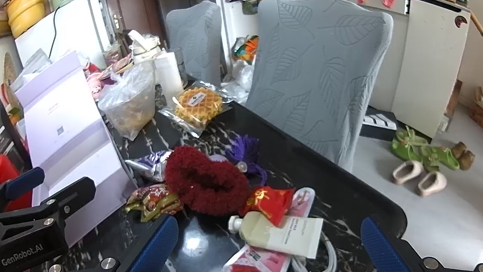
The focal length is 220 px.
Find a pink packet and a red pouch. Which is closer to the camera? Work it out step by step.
Pink packet: pixel (253, 268), depth ≈ 21.0 cm
Red pouch: pixel (267, 200), depth ≈ 25.3 cm
Comparison: 21.0 < 25.3
Closer to the camera: pink packet
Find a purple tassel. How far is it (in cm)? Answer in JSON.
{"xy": [245, 146], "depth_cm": 36.4}
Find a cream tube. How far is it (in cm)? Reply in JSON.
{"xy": [299, 234], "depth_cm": 22.5}
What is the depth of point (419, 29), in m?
0.986
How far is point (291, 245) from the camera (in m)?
0.214
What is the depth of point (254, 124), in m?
0.423
